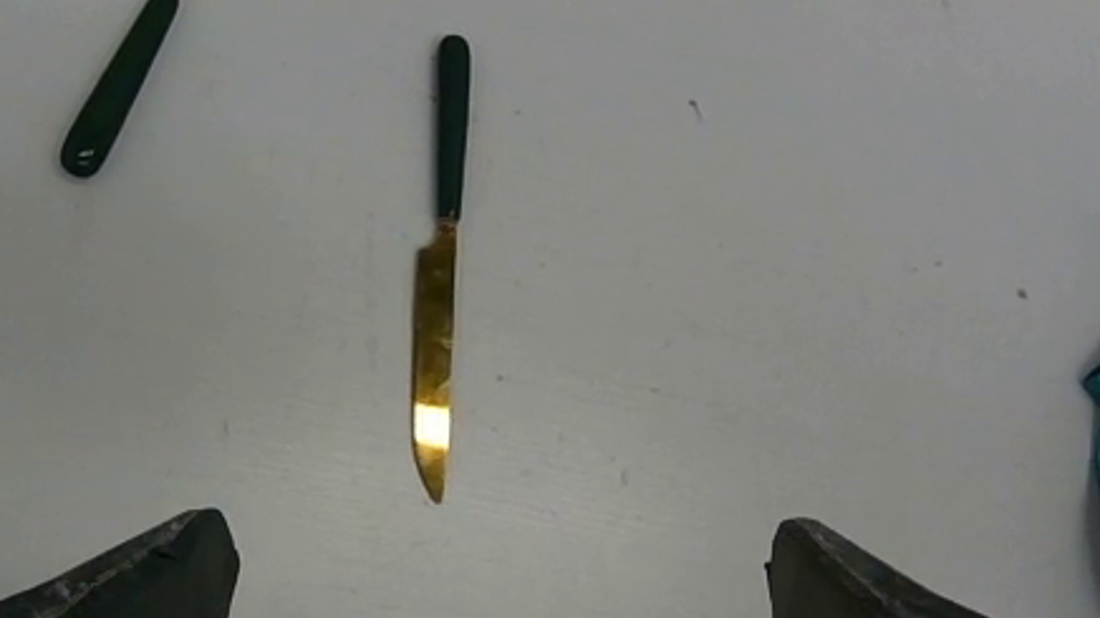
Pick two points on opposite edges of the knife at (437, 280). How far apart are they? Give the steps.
Physical size ≈ 18.9 cm
Endpoints: (426, 485), (451, 36)
Size in the image = √((451 - 426)² + (485 - 36)²) = 450 px
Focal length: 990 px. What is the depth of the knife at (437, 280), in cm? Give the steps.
Distance from the camera = focal length · physical size / size in the image = 990 · 18.9 / 450 = 41.6 cm
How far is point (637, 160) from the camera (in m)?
0.449
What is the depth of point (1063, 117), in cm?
54.3
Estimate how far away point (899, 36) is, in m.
0.510
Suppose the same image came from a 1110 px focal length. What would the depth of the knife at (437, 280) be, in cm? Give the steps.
Distance from the camera = focal length · physical size / size in the image = 1110 · 18.9 / 450 = 46.6 cm
